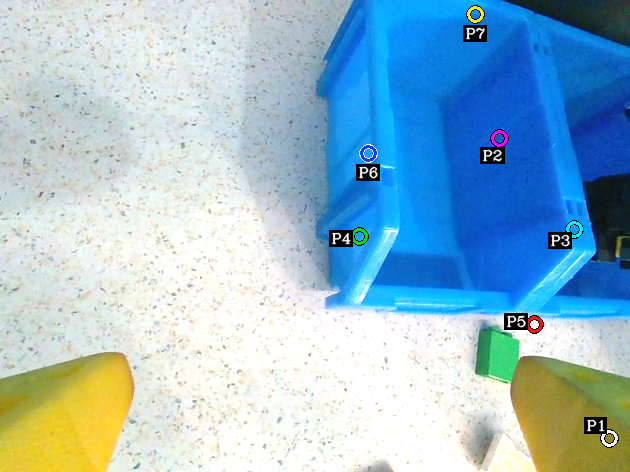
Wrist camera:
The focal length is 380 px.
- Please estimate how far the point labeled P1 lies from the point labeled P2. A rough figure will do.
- Roughly 0.30 meters in a straight line.
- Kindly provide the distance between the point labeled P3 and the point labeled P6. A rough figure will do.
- 0.15 meters or so.
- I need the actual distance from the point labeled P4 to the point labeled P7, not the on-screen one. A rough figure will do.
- approx 0.21 meters
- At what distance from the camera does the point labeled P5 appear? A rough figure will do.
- About 0.37 meters.
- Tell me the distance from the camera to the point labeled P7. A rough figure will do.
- Roughly 0.30 meters.
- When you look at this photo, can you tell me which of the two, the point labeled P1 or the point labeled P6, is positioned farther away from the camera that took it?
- The point labeled P6 is farther.
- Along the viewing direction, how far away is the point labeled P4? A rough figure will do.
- Roughly 0.24 meters.
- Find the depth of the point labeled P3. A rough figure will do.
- It's about 0.26 meters away.
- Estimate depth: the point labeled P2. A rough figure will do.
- The depth is 0.32 meters.
